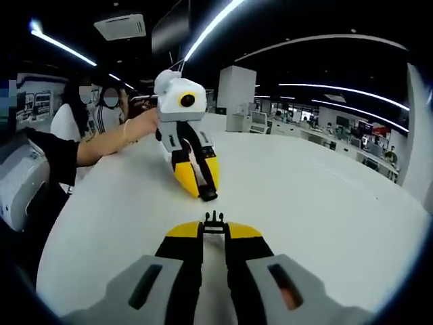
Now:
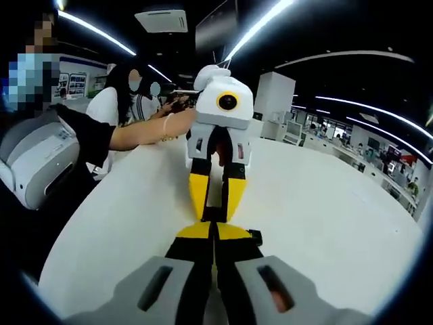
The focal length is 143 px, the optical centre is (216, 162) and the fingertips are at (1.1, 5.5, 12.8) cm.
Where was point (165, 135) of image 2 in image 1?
[126, 141]
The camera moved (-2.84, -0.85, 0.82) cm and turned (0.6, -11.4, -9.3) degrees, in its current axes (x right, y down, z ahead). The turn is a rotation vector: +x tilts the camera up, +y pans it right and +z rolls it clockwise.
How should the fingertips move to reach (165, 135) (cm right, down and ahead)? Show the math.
Match in image 1: (126, 141)
Lens distortion: too large to triangulate
Depth ≈ 32.4 cm
Right of the camera ≈ -12.1 cm
Down from the camera ≈ -6.6 cm
Offset = (right, down, depth) − fingertips = (-12.1, -6.6, 32.4) − (1.1, 5.5, 12.8) = (-13.2, -12.1, 19.6) cm
Would the fingertips close on that exact spot? no
